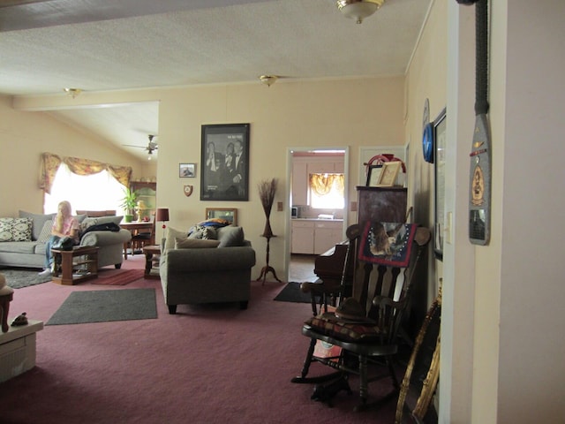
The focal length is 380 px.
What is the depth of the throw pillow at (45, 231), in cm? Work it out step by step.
Edge pixels: (51, 220), (41, 242)
Actual size ≈ 41.6 cm
Size in the image = √((51 − 41)² + (242 − 220)²) = 24 px
Distance from the camera = focal length × actual size ÷ size in the image = 380 × 41.6 ÷ 24 = 658.7 cm
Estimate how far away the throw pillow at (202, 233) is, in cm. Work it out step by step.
Edge pixels: (187, 233), (217, 234)
Actual size ≈ 37.1 cm
Size in the image = √((217 − 187)² + (234 − 233)²) = 30 px
Distance from the camera = focal length × actual size ÷ size in the image = 380 × 37.1 ÷ 30 = 469.9 cm
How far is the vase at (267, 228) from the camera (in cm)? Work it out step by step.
Edge pixels: (268, 218), (263, 237)
Actual size ≈ 28.5 cm
Size in the image = √((268 − 263)² + (237 − 218)²) = 20 px
Distance from the camera = focal length × actual size ÷ size in the image = 380 × 28.5 ÷ 20 = 541.5 cm
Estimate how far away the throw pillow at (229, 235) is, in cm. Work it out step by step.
Edge pixels: (218, 237), (244, 237)
Actual size ≈ 29.4 cm
Size in the image = 244 − 218 = 26 px
Distance from the camera = focal length × actual size ÷ size in the image = 380 × 29.4 ÷ 26 = 429.7 cm
